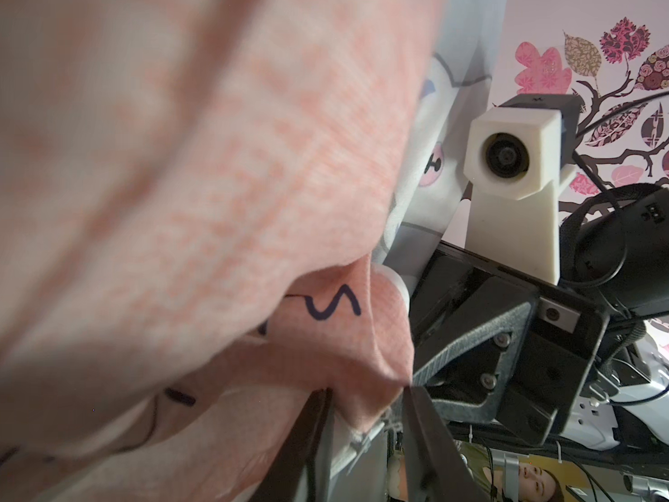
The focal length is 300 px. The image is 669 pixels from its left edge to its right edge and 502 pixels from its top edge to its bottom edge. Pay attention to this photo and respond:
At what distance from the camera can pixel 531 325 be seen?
14.4 cm

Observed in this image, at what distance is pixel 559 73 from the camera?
0.572 meters

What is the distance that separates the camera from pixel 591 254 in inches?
6.87

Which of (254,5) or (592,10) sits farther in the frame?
(592,10)

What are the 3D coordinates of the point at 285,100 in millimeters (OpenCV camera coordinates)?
(-7, -20, 44)

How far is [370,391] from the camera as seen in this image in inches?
3.64

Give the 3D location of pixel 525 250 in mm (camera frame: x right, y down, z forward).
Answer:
(95, 0, 142)

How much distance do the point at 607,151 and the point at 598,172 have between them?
1.64 inches

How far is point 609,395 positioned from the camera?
21.4 centimetres

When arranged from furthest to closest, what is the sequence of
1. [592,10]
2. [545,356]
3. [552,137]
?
[592,10], [545,356], [552,137]

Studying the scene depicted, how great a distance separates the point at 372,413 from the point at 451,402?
53 mm

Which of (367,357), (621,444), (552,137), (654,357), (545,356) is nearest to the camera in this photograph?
(367,357)

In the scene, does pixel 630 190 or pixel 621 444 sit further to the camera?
pixel 621 444

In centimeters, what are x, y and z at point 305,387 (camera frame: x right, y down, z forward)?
(-0.8, 3.9, 9.6)

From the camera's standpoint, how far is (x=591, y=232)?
7.00 inches

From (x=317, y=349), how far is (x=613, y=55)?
2.642ft

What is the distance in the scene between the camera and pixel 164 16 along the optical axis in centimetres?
4.1

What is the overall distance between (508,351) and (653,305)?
0.414 ft

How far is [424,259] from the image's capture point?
0.168 meters

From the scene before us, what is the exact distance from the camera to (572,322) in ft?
0.433

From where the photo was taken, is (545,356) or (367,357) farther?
(545,356)

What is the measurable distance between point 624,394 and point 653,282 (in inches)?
5.84

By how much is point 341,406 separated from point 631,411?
1.095 feet
